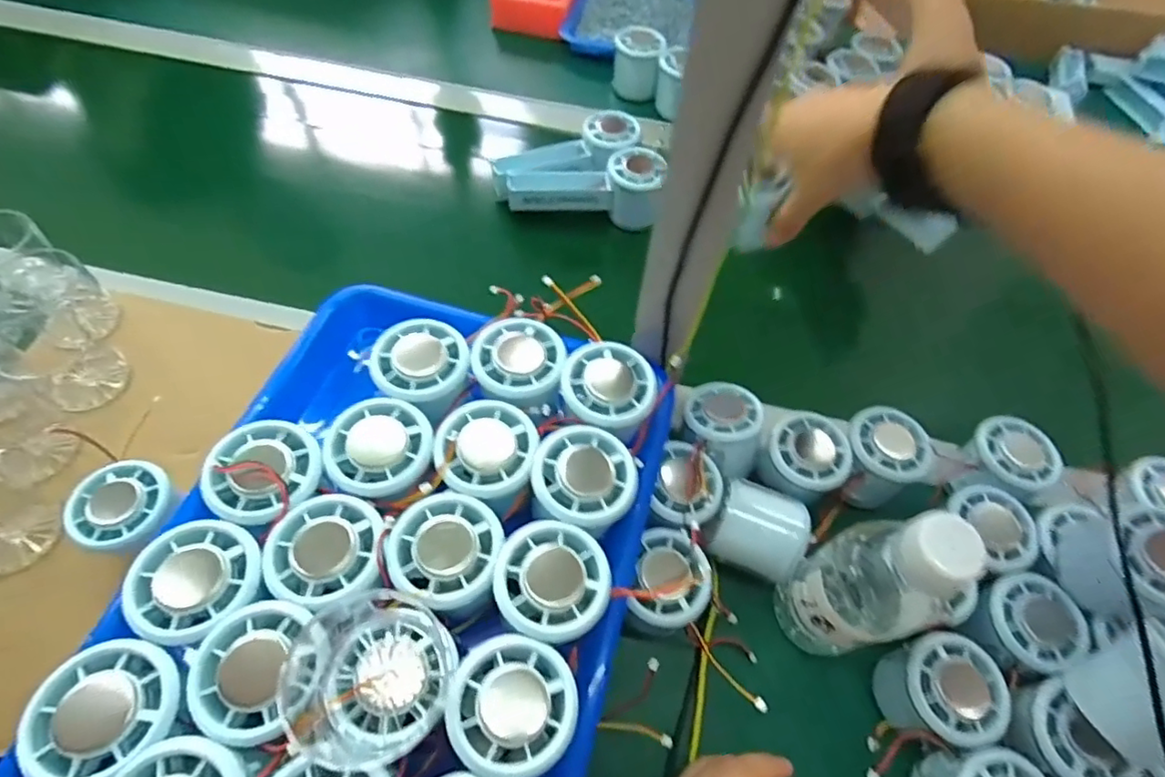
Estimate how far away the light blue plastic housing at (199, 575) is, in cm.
28.6
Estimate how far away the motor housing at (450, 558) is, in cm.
31.8
